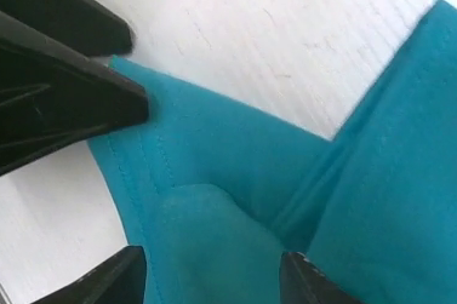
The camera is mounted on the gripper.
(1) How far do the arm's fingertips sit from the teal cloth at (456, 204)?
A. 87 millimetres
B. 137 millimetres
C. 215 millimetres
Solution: A. 87 millimetres
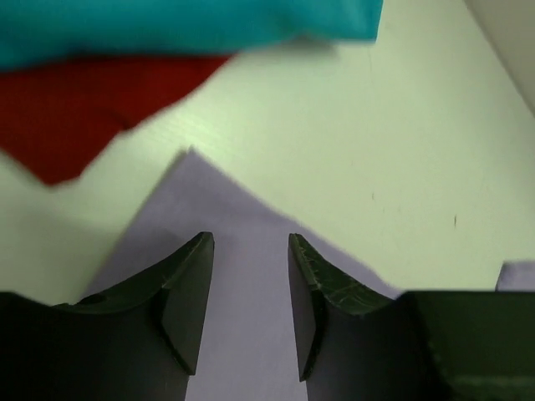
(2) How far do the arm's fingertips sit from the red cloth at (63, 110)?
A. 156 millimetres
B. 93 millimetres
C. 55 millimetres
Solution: B. 93 millimetres
